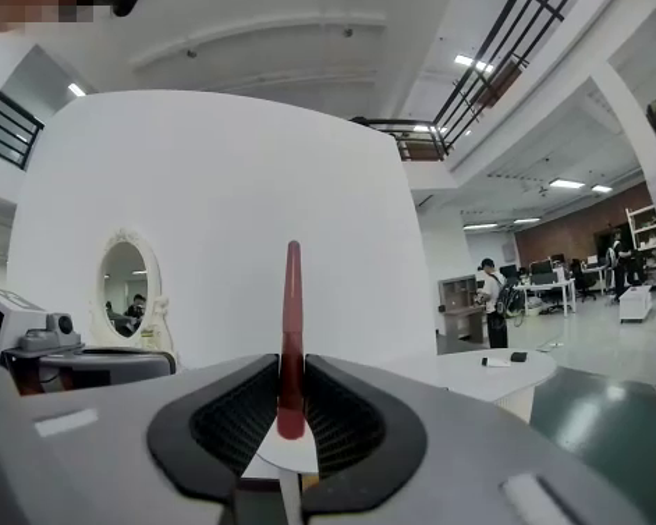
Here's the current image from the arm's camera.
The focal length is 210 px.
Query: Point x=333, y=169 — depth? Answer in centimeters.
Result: About 112.6cm
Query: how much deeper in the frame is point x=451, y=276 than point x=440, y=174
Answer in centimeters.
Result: About 117.4cm
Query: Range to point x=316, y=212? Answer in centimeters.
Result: About 107.9cm
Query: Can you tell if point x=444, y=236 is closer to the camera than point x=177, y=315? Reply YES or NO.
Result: NO
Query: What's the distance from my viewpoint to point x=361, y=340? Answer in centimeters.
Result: About 101.3cm
